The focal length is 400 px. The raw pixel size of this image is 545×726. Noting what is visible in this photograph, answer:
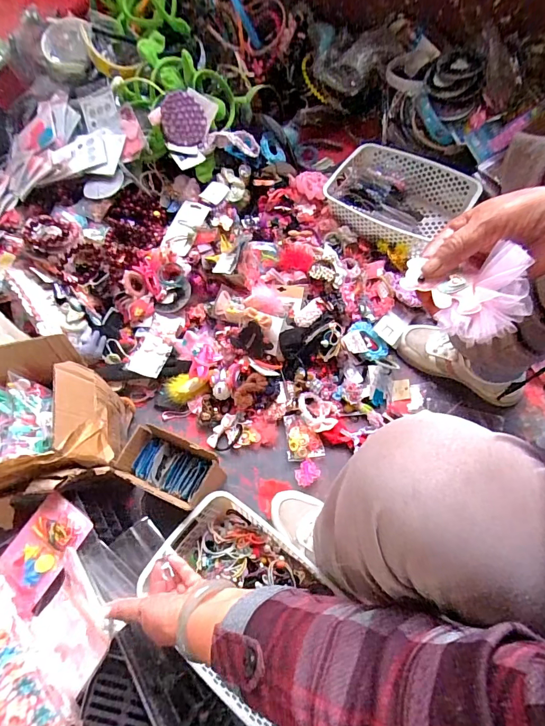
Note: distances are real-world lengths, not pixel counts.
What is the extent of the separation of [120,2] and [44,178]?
22.39 inches

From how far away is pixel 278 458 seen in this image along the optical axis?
726mm

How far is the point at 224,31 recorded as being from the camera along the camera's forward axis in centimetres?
101.0

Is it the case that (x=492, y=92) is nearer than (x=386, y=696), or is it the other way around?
(x=386, y=696)

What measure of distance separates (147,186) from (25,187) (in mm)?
260

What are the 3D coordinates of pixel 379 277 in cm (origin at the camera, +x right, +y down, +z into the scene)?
(22.3, -17.8, 82.8)

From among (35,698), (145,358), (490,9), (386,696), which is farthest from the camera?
(490,9)

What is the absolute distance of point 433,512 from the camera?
0.797ft

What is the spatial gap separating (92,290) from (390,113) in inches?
31.19

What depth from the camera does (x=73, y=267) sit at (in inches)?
32.10

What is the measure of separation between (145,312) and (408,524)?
693mm

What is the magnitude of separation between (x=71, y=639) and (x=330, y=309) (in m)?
0.64

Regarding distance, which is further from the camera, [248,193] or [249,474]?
[248,193]

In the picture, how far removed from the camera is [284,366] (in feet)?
2.50

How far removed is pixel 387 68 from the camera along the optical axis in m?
0.96

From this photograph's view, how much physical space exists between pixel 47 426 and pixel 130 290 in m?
0.35

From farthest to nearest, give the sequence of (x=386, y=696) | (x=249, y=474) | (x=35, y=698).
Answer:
(x=249, y=474) > (x=35, y=698) > (x=386, y=696)

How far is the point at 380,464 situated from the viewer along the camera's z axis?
0.27 metres

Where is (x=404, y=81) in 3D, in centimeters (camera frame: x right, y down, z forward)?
(30.8, -65.8, 92.7)

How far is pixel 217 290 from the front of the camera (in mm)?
835

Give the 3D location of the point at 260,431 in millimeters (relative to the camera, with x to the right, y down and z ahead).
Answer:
(-22, 129, 738)

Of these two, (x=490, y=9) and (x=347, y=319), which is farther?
(x=490, y=9)

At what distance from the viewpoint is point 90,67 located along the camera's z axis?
957 mm
